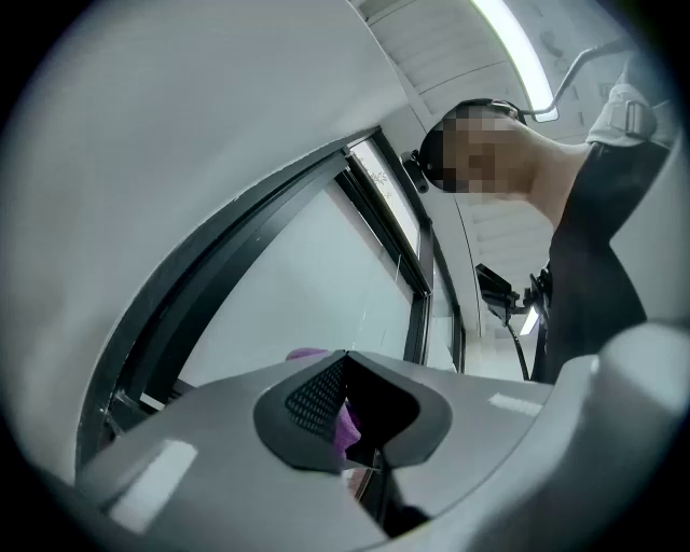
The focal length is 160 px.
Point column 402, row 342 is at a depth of 0.811 metres.
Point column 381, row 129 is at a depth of 1.041 metres.
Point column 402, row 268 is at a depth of 0.845 metres.
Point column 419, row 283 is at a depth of 0.895 metres.
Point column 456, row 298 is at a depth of 2.492 metres.
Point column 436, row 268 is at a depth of 2.071 metres.
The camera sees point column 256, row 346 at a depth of 0.290 metres.
